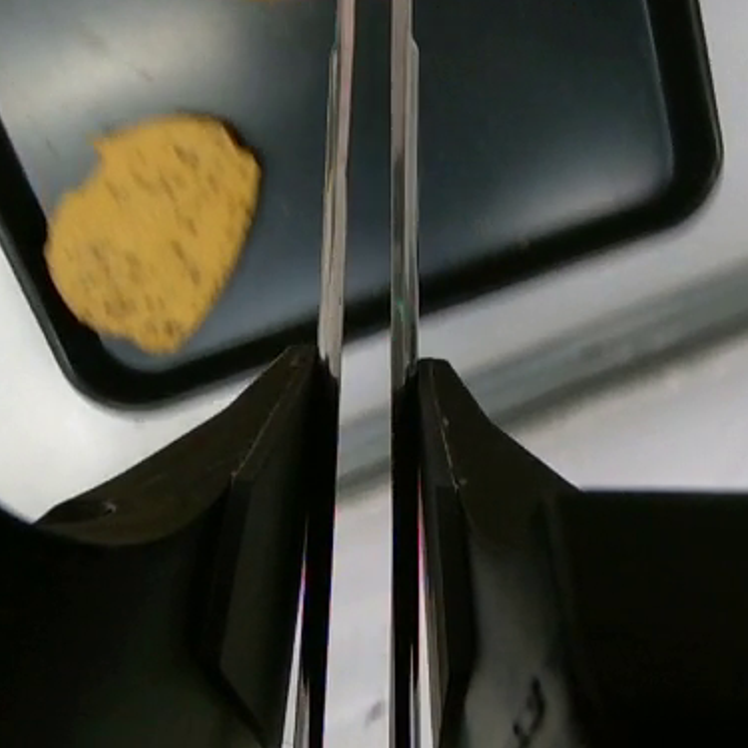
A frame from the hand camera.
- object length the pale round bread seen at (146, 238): 0.111 meters
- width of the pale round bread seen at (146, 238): 0.075 meters
